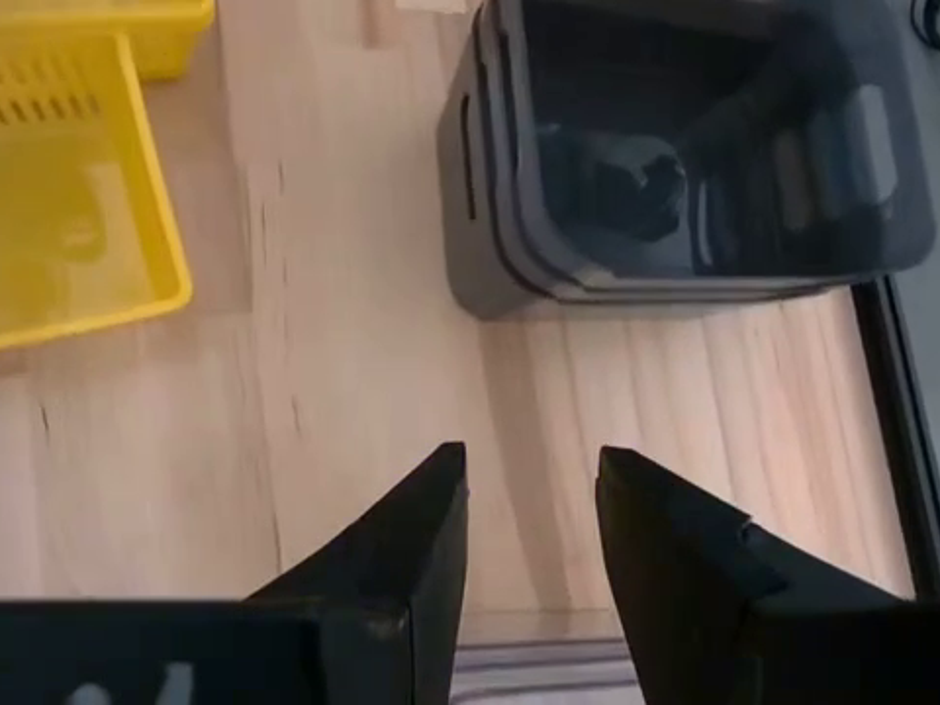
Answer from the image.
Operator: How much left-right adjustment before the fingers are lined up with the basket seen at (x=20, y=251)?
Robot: It's 20.6 cm left.
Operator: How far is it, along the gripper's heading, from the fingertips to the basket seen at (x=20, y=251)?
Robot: Still 17.0 cm.
